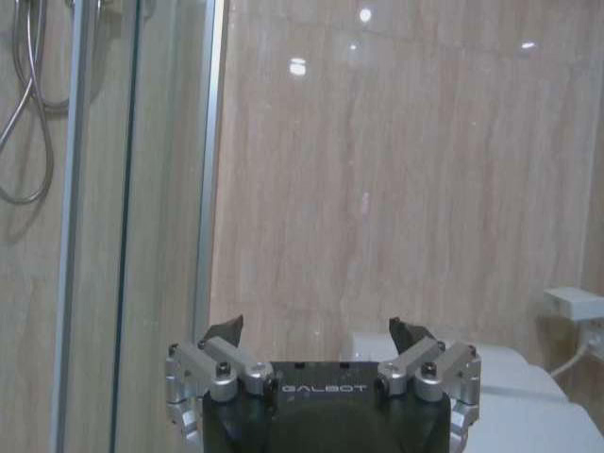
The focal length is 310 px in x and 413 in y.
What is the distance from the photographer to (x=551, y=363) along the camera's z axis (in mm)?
830

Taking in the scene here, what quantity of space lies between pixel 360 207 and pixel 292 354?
0.339 meters

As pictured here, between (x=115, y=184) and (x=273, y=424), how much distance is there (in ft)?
1.285

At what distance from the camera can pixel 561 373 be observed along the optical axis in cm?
82.2

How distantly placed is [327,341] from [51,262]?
0.686m

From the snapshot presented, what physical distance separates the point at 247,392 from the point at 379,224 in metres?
0.731

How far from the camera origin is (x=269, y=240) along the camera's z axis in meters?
0.790

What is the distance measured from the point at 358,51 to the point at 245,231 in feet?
1.518

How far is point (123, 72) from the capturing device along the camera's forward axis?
400 millimetres

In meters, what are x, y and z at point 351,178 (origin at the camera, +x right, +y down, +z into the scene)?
(0.122, -0.106, 0.805)

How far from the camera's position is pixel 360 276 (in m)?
0.804

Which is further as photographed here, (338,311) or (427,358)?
(338,311)

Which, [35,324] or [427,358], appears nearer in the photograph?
[427,358]

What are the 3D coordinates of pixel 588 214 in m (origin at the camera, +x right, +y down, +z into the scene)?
(0.782, -0.038, 0.836)

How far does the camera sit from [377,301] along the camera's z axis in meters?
0.807

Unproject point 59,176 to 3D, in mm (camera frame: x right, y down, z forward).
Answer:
(-594, -104, 738)

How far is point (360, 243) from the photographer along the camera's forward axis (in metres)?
0.805

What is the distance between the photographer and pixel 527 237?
0.829 m

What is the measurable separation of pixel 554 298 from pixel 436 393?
898mm

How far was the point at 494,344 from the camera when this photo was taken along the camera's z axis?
82.3cm
